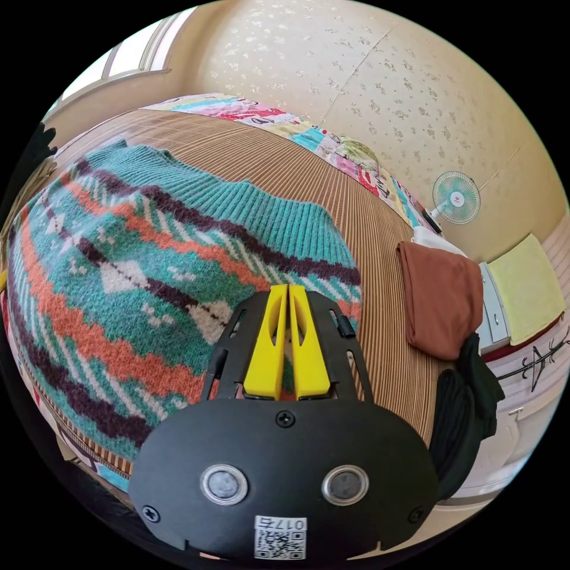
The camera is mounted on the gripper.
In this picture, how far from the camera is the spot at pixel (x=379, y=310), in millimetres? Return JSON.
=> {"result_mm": 260}
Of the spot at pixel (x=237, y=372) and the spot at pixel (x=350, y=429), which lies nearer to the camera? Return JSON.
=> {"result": "spot at pixel (x=350, y=429)"}
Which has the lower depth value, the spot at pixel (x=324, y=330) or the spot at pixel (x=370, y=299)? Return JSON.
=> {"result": "spot at pixel (x=324, y=330)"}
